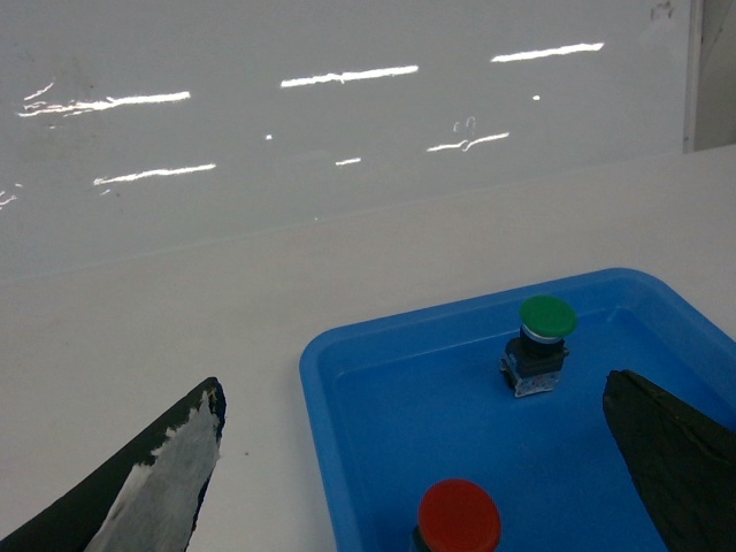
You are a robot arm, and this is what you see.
measured fingertip distance to the red button seen at (458, 514)	14 cm
measured fingertip distance to the green button seen at (547, 315)	24 cm
